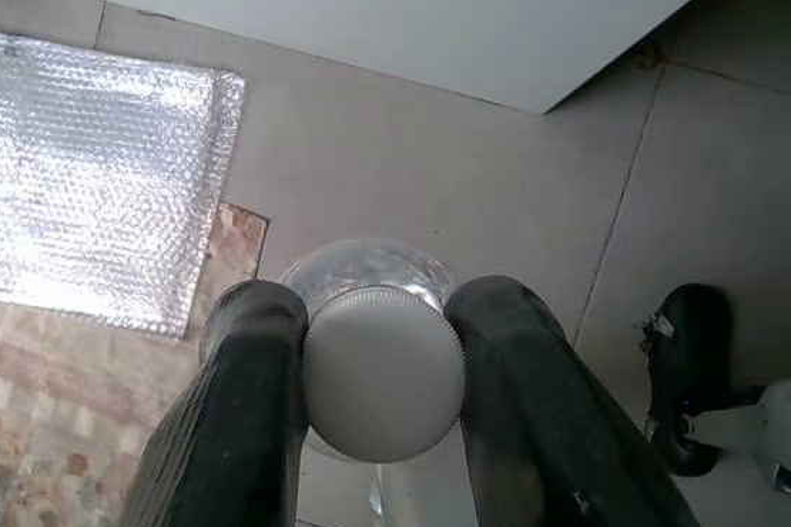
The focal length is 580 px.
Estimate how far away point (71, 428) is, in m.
0.664
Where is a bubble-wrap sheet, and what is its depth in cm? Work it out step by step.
Pixel: (76, 161)
Edge pixels: (49, 307), (97, 53)
Apparent size = √((97 − 49)² + (307 − 53)²) = 258 px
True size ≈ 27.9 cm
Distance from the camera = focal length × true size ÷ apparent size = 580 × 27.9 ÷ 258 = 62.7 cm
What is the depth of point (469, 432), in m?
0.087
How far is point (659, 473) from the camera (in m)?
0.061
